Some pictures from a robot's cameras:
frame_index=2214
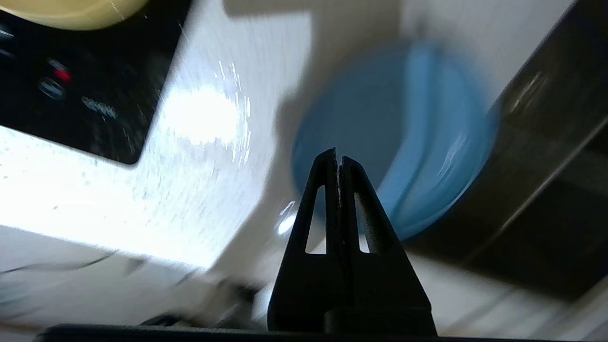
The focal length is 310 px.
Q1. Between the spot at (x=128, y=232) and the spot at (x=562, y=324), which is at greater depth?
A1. the spot at (x=562, y=324)

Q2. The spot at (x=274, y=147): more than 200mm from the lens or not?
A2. yep

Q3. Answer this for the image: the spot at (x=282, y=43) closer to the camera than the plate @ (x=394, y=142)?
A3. yep

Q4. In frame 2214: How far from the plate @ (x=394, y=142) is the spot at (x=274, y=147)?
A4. approximately 124mm

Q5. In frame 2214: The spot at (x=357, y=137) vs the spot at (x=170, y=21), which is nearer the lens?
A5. the spot at (x=170, y=21)

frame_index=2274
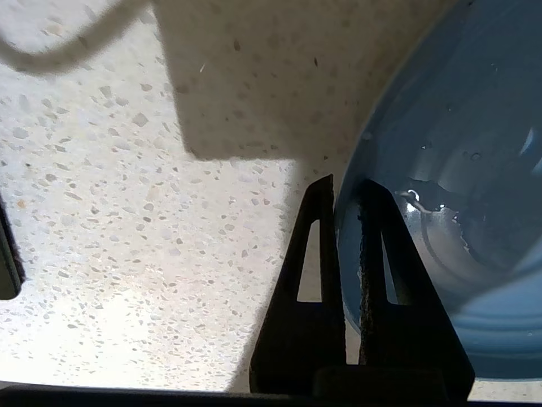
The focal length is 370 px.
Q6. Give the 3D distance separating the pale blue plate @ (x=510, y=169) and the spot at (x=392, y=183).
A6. approximately 42mm

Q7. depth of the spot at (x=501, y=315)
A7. approximately 162mm

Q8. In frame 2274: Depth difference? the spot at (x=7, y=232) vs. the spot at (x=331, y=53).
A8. approximately 45mm

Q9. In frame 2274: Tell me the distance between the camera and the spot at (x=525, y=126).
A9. approximately 114mm

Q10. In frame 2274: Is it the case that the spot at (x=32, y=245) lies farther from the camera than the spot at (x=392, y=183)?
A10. yep

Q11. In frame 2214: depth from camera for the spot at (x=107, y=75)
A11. approximately 235mm

